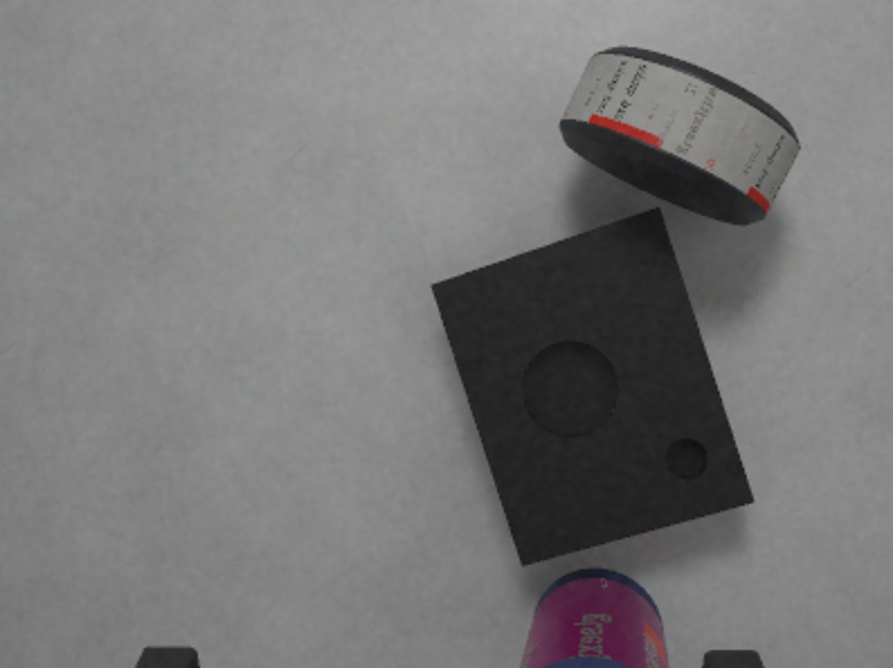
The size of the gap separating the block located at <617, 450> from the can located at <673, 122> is 0.7 cm.
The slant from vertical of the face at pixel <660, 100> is 77°.
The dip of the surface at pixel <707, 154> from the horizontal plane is 17°.
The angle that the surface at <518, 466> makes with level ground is 0°.
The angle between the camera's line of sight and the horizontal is 79°.
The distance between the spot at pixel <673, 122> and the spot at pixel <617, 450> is 12.9 cm.
